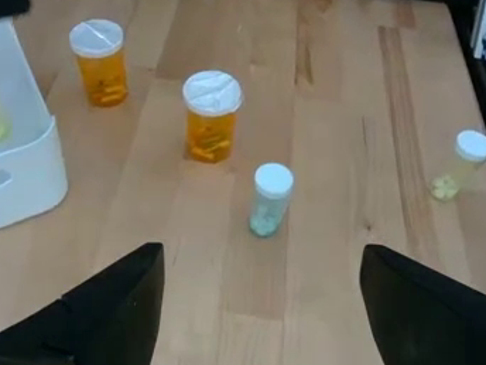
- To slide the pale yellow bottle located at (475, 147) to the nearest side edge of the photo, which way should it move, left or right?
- Right
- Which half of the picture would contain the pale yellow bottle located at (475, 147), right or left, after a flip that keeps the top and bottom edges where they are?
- Left
